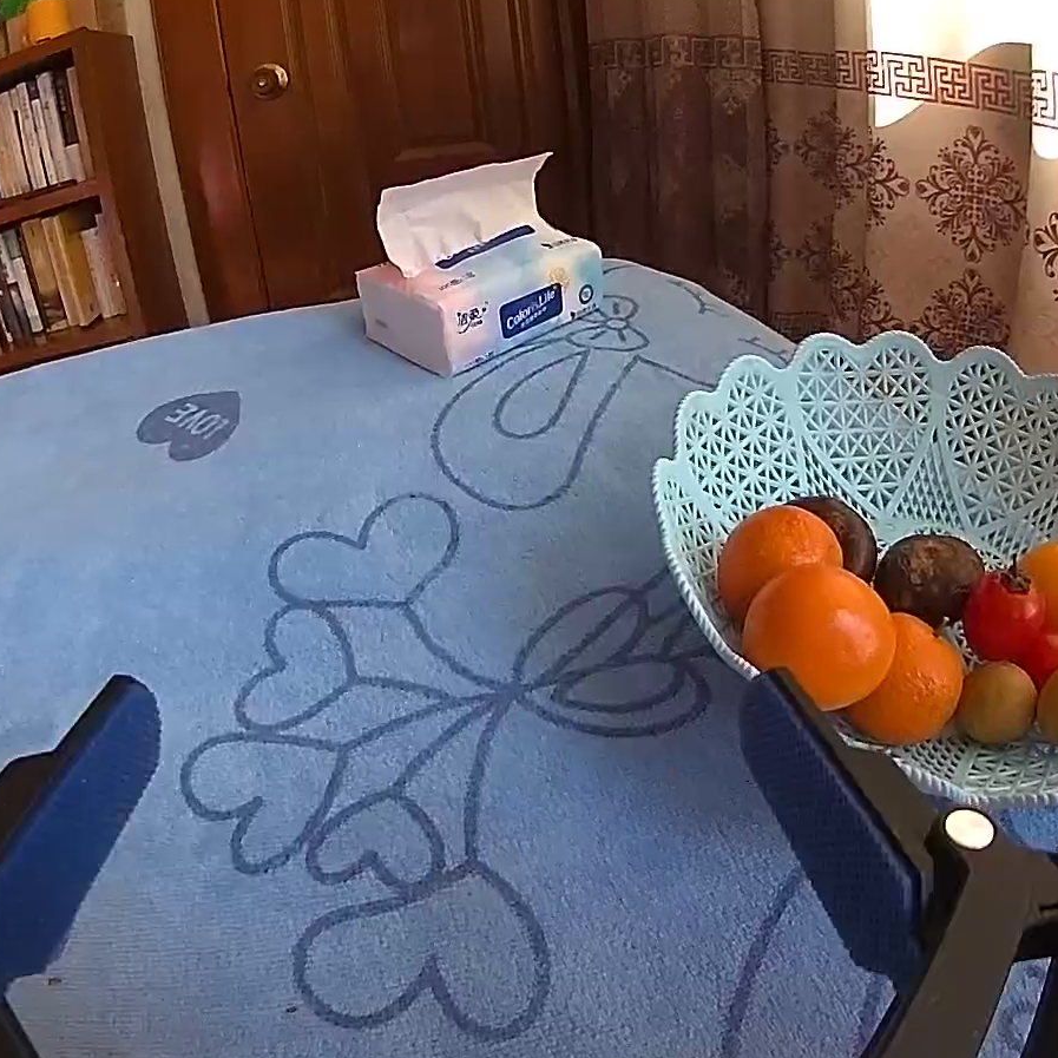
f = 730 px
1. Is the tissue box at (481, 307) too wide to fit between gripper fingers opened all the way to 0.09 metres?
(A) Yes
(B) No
A
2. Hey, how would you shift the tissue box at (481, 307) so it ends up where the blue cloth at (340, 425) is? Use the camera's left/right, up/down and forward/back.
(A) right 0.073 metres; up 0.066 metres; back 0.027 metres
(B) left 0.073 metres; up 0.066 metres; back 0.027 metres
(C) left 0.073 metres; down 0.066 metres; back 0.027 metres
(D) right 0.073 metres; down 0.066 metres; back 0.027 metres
C
